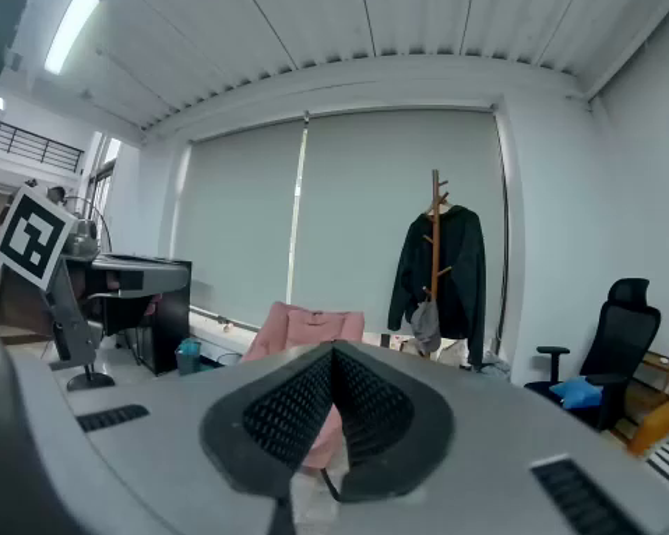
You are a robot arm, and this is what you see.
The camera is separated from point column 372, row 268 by 1.735 m.
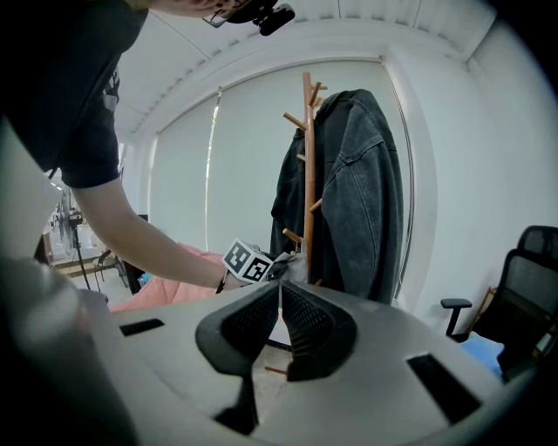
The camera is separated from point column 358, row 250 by 0.202 m.
